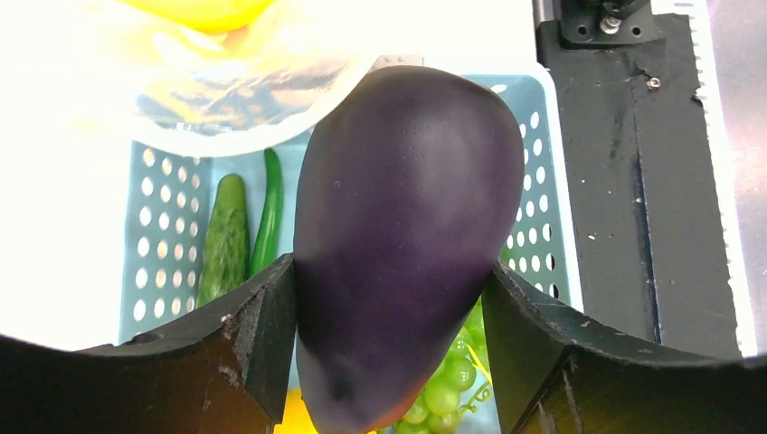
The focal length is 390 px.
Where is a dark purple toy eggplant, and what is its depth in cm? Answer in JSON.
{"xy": [397, 235], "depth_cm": 10.1}
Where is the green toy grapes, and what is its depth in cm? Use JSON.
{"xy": [443, 392], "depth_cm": 20.5}
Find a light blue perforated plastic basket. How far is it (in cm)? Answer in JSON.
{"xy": [544, 180], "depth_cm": 20.0}
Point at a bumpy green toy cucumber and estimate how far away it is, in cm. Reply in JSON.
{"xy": [226, 240], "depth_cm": 22.9}
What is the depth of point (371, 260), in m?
0.105
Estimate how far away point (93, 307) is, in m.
0.246
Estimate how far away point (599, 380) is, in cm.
6.0
